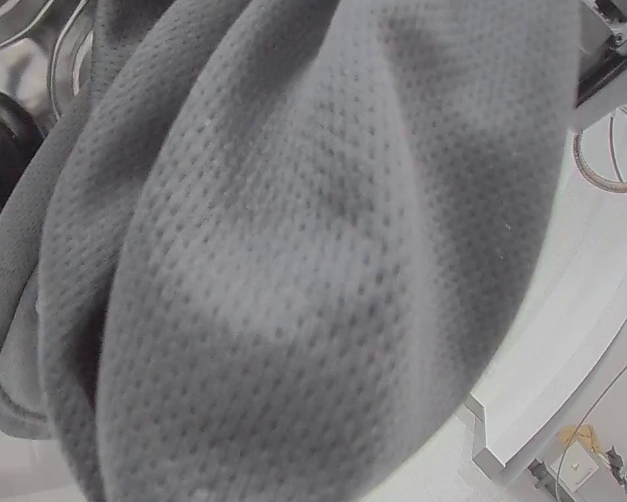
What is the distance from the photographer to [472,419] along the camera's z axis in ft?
7.169

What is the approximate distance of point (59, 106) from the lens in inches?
13.41

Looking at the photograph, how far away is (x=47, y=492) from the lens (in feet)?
0.928

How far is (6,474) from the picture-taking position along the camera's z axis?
0.215 metres

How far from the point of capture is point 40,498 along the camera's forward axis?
270mm

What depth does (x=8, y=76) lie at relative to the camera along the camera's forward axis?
27.4 centimetres

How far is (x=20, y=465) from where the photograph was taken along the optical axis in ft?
0.739

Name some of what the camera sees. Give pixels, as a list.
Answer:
- cloth (297, 184)

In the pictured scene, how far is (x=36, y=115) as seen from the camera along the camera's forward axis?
32.5 centimetres
